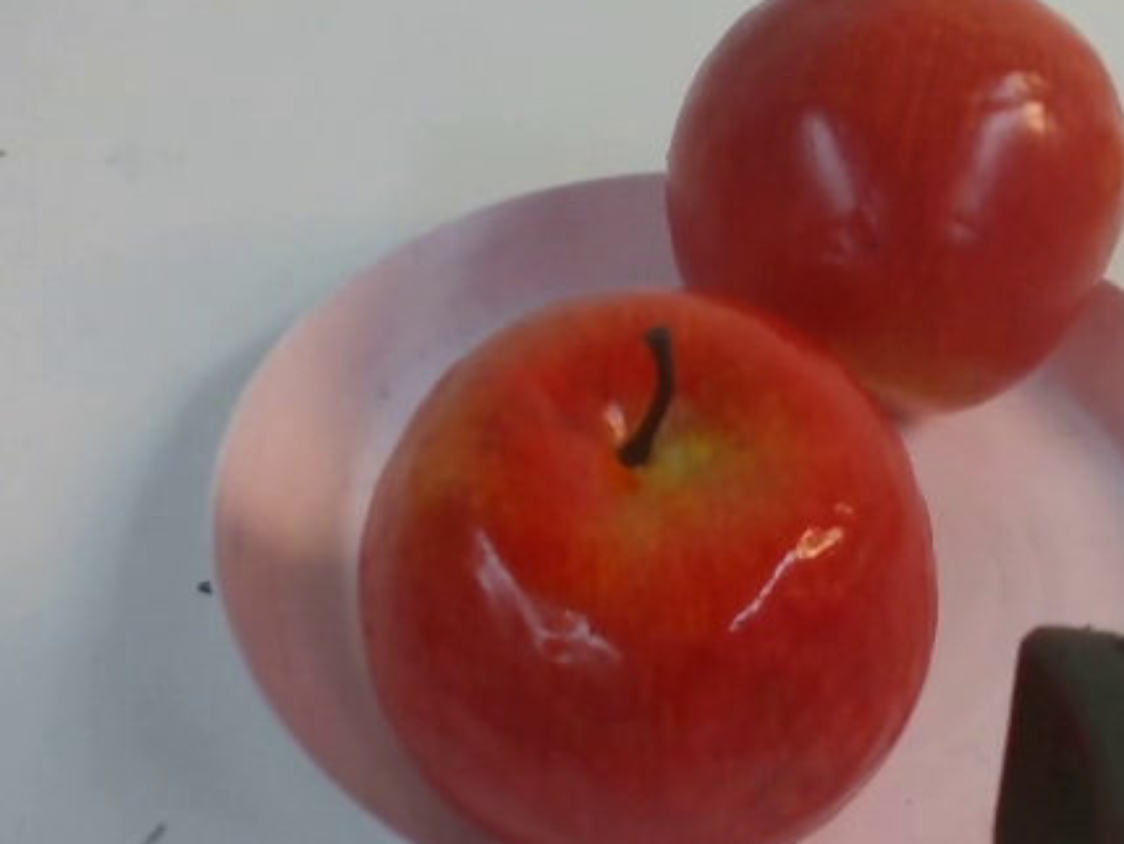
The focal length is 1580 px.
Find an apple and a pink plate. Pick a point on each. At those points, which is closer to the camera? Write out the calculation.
Apple: at (645, 559), depth ≈ 18.9 cm
Pink plate: at (1117, 494), depth ≈ 29.0 cm
Compare the depths: 18.9 < 29.0
Closer to the camera: apple
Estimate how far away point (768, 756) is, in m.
0.194
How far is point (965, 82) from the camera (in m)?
0.246
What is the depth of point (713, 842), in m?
0.202
